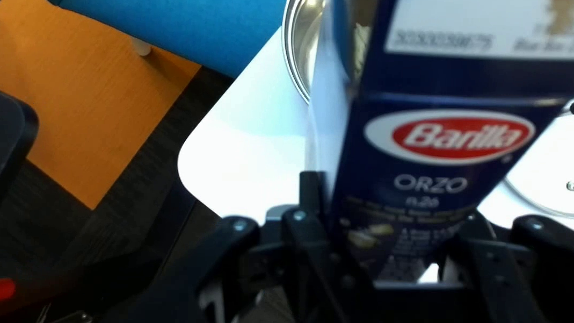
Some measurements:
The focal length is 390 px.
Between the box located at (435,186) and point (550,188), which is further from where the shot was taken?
point (550,188)
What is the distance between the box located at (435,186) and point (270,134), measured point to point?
approx. 32.2 cm
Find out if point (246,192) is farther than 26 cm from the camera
yes
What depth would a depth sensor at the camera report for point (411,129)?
approx. 7.1 cm
